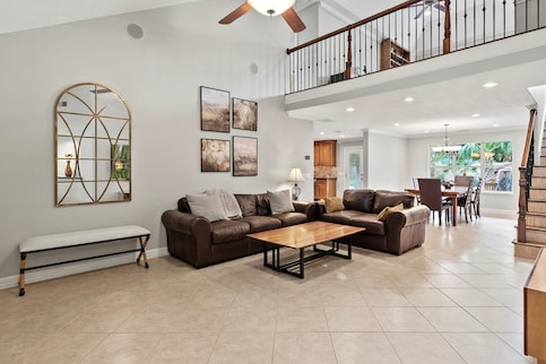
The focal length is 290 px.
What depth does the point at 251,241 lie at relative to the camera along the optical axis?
434 cm

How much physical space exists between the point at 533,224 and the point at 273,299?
4.11 meters

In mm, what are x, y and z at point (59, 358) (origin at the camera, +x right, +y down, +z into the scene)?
(-1425, 1177, 2131)

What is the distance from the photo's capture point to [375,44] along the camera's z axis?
8030mm

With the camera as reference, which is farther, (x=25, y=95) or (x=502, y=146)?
(x=502, y=146)

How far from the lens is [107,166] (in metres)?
3.97

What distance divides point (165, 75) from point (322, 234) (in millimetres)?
3278

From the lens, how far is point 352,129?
8330 millimetres

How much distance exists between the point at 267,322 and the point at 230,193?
2603 mm

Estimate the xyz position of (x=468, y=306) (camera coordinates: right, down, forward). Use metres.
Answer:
(1.79, 1.13, 2.65)

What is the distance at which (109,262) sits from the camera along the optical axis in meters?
4.01

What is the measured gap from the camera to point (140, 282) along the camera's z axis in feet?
11.4

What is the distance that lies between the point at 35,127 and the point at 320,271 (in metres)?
3.72

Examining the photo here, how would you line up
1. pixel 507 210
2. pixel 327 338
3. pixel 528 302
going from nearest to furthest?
pixel 528 302
pixel 327 338
pixel 507 210

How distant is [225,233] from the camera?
3.98 m

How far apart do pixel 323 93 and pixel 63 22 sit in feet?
12.7

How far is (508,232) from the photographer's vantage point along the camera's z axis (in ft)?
18.3

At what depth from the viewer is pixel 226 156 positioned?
205 inches

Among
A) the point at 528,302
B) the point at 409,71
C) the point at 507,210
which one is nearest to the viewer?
the point at 528,302

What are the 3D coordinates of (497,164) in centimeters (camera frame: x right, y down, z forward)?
(662, -53, 822)

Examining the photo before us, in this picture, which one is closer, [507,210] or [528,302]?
[528,302]

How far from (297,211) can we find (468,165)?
6721mm

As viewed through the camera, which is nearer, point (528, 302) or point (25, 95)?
point (528, 302)
